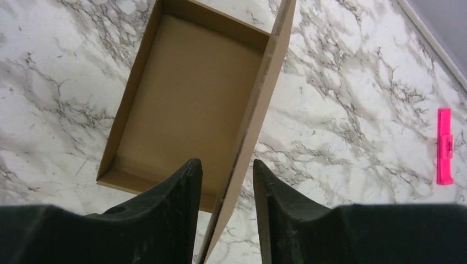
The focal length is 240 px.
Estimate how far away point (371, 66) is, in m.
0.442
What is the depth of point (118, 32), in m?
0.340
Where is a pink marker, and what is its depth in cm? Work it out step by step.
Pixel: (445, 146)
Endpoints: (445, 108), (445, 185)
Span in pixels = 185 - 108 = 77 px
True span ~ 15.9 cm
Depth = focal length * true span / span in pixels = 240 * 15.9 / 77 = 49.6 cm
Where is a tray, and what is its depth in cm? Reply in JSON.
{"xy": [187, 99], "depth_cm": 36.9}
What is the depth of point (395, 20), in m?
0.447
